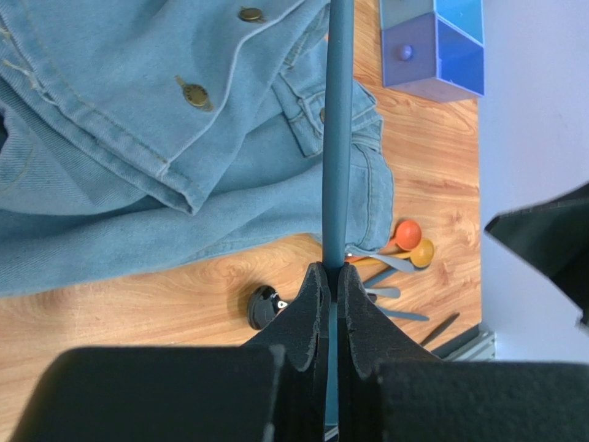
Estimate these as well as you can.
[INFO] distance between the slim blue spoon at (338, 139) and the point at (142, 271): 8 inches
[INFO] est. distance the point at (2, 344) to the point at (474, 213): 27 inches
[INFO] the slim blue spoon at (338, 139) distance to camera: 5 inches
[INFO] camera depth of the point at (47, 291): 10 inches
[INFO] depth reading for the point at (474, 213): 28 inches
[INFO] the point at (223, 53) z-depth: 11 inches
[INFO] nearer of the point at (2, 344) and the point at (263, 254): The point at (2, 344)
